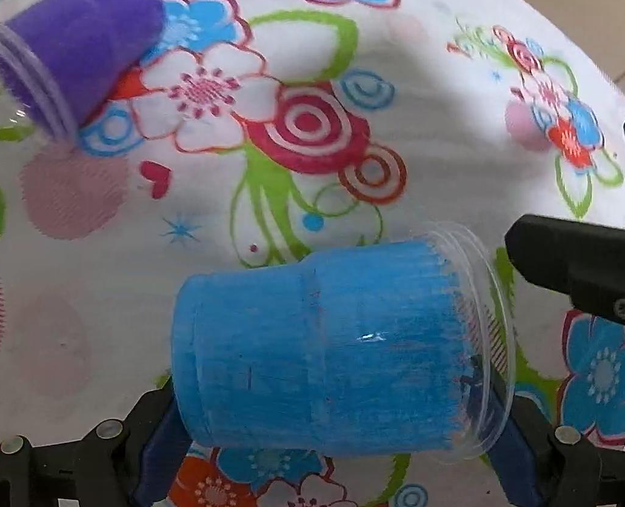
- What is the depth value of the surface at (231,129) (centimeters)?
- about 16 cm
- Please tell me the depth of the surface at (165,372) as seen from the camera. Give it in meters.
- about 0.13 m
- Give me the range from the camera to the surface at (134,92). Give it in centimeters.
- about 16 cm
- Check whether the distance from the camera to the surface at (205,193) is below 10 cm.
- no
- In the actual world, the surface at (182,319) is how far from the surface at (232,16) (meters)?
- about 0.17 m
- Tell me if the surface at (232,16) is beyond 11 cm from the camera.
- yes
